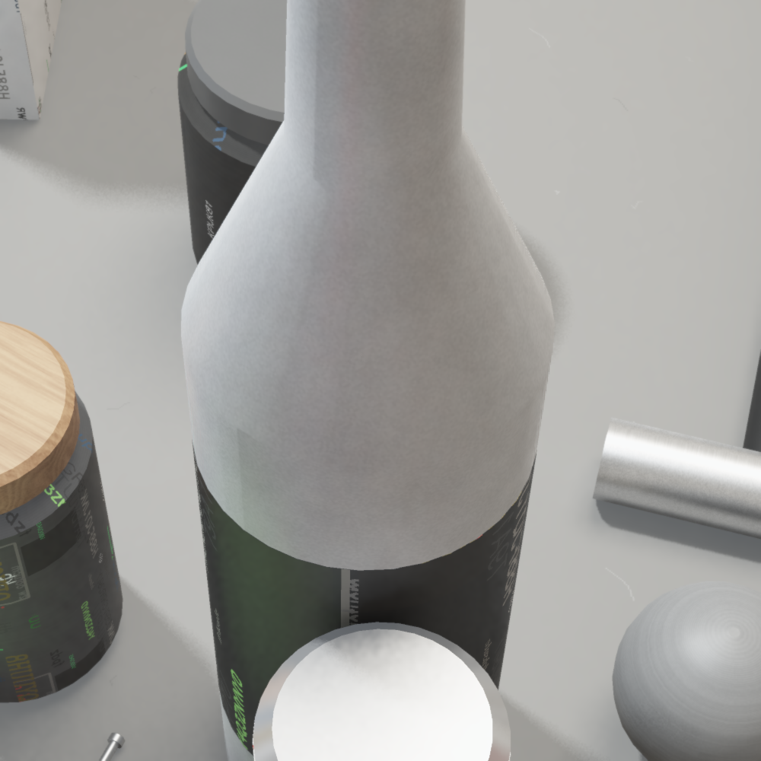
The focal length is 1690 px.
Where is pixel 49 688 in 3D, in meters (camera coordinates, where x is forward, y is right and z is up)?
(0.486, -0.095, -0.089)

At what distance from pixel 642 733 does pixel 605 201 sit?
235 mm

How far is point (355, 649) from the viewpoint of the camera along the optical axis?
1.164 feet

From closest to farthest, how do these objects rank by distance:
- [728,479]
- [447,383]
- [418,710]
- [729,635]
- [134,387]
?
[447,383]
[418,710]
[729,635]
[728,479]
[134,387]

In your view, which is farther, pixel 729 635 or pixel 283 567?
pixel 729 635

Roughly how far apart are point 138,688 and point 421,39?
28.0 cm

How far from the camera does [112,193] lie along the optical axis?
0.623m

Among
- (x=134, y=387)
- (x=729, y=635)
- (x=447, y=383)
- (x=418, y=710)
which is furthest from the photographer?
(x=134, y=387)

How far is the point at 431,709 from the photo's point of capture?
34.6cm

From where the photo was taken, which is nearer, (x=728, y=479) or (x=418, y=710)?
(x=418, y=710)

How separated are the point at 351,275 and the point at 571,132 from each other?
0.365 metres

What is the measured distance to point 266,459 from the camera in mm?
327

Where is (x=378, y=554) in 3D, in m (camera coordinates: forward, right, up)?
(0.344, 0.000, -0.035)

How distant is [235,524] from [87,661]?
15.3 cm

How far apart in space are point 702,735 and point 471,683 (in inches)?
4.69

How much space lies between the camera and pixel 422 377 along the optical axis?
313 mm

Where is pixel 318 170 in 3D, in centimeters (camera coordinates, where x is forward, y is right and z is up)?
(29.4, -1.1, 3.7)

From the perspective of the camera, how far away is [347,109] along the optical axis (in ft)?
0.919

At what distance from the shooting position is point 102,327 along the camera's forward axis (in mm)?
583

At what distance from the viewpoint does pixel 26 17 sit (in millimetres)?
617

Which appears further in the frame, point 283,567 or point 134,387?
point 134,387

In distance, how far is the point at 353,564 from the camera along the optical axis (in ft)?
1.137

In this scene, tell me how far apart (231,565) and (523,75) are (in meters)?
0.350
